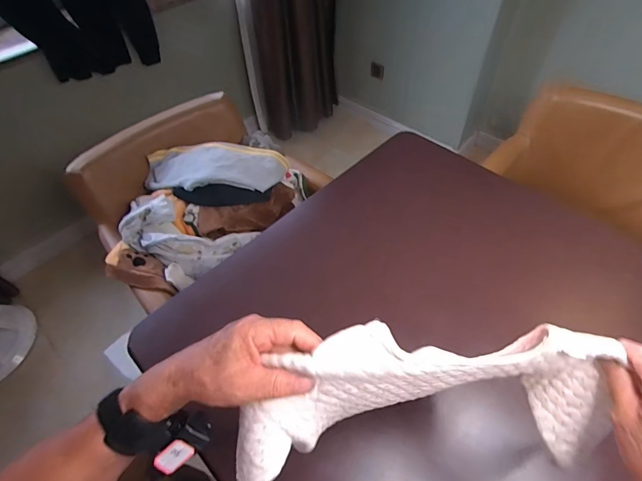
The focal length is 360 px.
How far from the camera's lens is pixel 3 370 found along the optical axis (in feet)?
5.196

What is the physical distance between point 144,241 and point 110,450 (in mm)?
822

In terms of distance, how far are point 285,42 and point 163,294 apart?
1663 millimetres

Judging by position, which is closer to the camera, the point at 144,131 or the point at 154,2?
the point at 144,131

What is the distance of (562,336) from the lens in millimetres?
342

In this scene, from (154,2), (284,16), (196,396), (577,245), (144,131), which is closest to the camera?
(196,396)

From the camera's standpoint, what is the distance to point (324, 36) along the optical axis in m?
2.204

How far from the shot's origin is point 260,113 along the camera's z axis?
2382 mm

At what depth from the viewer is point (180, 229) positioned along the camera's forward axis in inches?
44.43

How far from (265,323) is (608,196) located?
1454 mm

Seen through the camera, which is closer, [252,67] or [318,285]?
[318,285]

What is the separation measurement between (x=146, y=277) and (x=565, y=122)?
1497mm

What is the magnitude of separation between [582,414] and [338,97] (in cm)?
244.4

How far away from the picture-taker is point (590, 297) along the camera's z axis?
880mm

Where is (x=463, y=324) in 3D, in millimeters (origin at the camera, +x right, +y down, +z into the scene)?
(395, 232, 994)

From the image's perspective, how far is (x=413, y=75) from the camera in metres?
2.274

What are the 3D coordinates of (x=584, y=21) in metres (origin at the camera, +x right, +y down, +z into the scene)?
(1.284, -1.066, 1.734)

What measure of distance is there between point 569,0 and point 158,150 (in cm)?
198.4

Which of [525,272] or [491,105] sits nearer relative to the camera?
[525,272]

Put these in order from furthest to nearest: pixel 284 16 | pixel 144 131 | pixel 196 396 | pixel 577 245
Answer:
pixel 284 16
pixel 144 131
pixel 577 245
pixel 196 396

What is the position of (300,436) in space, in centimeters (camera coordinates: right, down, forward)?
(-2.2, 20.5, 38.1)

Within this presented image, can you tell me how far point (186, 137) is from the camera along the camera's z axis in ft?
4.148

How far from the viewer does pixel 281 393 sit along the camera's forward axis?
329mm
